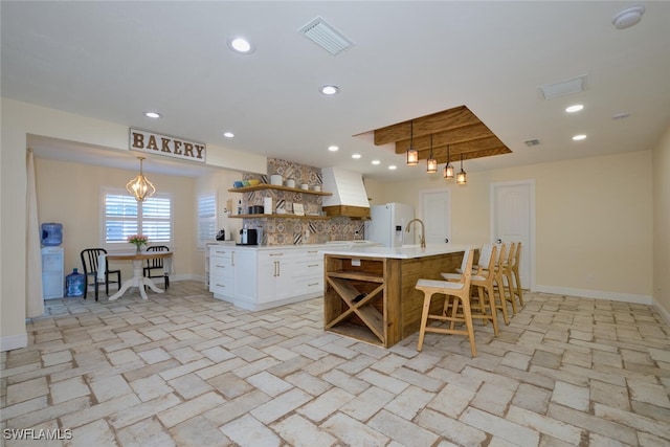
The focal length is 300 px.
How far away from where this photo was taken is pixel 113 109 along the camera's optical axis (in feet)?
10.4

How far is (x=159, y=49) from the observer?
7.03 ft

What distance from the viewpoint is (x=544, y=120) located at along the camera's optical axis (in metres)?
3.49

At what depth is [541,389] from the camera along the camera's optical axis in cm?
222

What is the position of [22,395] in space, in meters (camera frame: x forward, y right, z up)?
(2.16, -2.24, -1.23)

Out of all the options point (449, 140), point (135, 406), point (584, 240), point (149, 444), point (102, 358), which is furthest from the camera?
point (584, 240)

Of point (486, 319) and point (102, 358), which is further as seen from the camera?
point (486, 319)

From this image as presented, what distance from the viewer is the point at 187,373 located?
8.20 feet

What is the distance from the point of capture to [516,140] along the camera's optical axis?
4277 millimetres

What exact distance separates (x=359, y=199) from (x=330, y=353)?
400 cm

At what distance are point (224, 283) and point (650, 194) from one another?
7.01 metres

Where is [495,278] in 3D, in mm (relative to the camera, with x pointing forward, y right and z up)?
(3889, 2071, -715)

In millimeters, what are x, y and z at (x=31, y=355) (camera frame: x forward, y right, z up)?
(2865, -2878, -1253)

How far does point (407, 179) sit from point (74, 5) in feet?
22.2

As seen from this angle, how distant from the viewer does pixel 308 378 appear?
2389 mm

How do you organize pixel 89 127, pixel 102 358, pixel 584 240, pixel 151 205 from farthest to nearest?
pixel 151 205 → pixel 584 240 → pixel 89 127 → pixel 102 358

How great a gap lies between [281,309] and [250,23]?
12.3 ft

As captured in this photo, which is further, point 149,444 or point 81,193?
point 81,193

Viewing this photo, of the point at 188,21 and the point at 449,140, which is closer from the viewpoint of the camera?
the point at 188,21

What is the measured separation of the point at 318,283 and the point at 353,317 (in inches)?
68.7

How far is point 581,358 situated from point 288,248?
12.4 feet

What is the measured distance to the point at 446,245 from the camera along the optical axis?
4.61 m

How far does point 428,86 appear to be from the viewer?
2.69 metres
